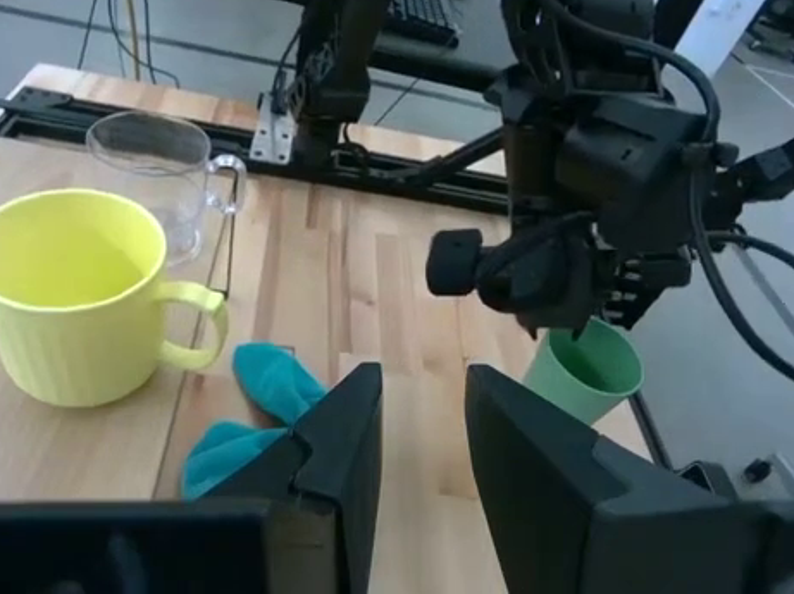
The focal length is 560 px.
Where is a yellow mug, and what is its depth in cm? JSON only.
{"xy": [66, 250], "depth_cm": 29.5}
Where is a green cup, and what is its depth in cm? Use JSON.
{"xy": [579, 384], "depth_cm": 44.7}
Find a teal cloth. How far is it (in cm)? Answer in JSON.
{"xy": [279, 386], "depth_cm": 46.7}
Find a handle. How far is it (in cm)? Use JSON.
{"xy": [188, 293], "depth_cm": 27.4}
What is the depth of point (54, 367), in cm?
26.4
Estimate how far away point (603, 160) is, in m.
0.291
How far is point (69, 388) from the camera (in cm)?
27.9
